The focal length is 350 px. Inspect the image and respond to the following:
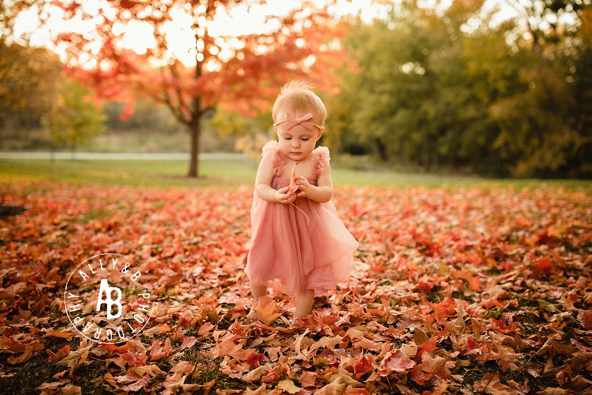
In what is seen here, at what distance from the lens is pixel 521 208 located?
6.09 meters

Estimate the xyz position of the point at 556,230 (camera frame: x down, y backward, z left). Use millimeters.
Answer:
(384, -4098, -3031)

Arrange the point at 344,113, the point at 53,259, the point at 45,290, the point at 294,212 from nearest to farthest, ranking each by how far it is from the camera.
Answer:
the point at 294,212 < the point at 45,290 < the point at 53,259 < the point at 344,113

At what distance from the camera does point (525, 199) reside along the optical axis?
7.15 m

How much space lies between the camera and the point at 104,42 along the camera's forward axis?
9.05m

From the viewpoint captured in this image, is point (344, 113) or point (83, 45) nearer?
point (83, 45)

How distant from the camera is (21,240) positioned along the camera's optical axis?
4.11 m

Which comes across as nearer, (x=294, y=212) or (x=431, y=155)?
(x=294, y=212)

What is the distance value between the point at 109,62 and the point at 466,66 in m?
16.6

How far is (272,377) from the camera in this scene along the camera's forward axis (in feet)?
6.07

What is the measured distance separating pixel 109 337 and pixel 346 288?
179cm

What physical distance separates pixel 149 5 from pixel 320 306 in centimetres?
942

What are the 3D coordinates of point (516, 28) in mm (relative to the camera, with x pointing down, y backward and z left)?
(-7730, -16094, -10119)

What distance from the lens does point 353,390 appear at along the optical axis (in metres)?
1.70

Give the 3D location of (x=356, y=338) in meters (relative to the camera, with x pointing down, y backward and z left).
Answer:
(0.88, -2.21, -0.38)

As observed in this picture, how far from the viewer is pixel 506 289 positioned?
2979 mm

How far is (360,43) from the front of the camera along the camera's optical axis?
24031mm

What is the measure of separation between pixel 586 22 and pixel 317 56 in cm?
654

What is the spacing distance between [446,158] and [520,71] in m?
7.85

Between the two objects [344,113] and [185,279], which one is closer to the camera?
[185,279]

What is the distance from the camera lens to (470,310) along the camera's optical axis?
2.58m

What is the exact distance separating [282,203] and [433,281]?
163cm

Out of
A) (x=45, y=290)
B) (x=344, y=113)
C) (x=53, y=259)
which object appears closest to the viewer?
(x=45, y=290)
